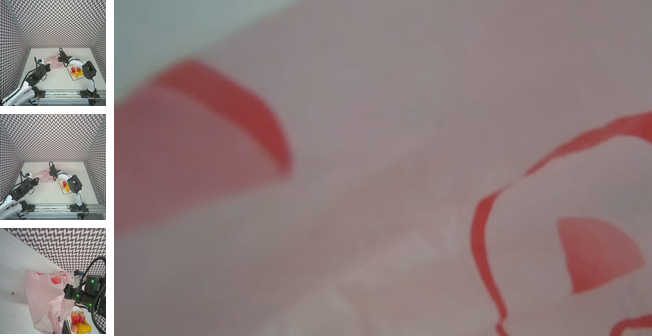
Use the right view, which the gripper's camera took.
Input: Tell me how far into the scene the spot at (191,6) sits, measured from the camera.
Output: 25.6 centimeters
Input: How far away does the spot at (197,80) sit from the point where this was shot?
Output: 24.6 centimeters
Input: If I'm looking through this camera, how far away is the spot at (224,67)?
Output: 24.2 centimeters
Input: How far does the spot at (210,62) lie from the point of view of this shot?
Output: 24.4 centimeters
